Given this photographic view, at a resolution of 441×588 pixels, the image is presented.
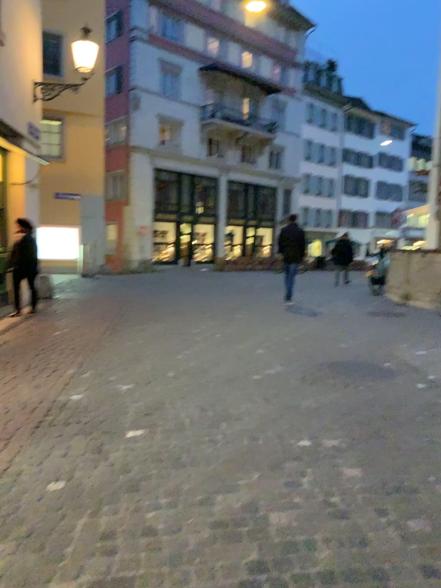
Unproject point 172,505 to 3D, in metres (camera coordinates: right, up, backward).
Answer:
(-0.23, -1.07, -2.40)

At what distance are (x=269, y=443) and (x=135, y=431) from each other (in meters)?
0.91

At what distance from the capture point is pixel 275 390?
13.9 feet

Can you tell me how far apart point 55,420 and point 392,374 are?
10.8 ft

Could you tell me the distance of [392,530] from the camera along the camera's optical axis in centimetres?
220

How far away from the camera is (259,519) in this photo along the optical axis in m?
2.27

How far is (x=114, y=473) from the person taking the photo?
275 centimetres

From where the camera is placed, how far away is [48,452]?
3.04m

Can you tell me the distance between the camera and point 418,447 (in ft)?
10.3

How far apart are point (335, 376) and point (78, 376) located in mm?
2468

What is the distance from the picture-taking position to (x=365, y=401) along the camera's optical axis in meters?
4.05

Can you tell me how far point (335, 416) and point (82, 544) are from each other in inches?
85.0

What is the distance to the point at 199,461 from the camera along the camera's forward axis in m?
2.88

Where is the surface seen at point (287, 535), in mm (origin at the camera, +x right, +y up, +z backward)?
(297, -1090, -2141)

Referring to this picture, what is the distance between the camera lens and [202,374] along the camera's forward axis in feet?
15.4

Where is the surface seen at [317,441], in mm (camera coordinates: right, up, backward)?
(639, -1007, -3191)

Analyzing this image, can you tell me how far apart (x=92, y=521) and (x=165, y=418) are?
1.31 metres
